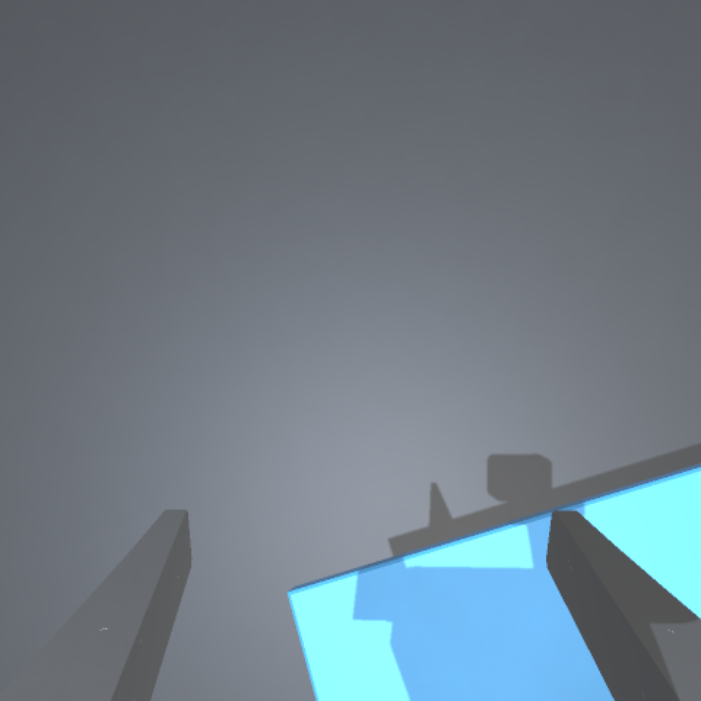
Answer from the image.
<question>to reach the surface at (x=468, y=675) the gripper should move how much each direction in its frame
(in inches)</question>
<answer>Right: 3.0 in, down: 8.5 in, forward: 6.9 in</answer>
